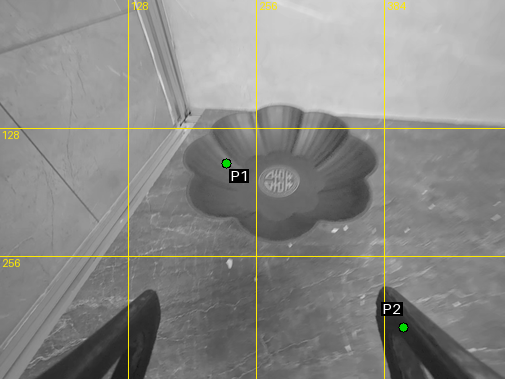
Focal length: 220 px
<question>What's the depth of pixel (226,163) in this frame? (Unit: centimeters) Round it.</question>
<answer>34</answer>
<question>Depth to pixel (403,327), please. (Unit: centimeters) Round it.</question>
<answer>7</answer>
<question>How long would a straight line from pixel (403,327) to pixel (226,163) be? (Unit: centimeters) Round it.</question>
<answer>30</answer>
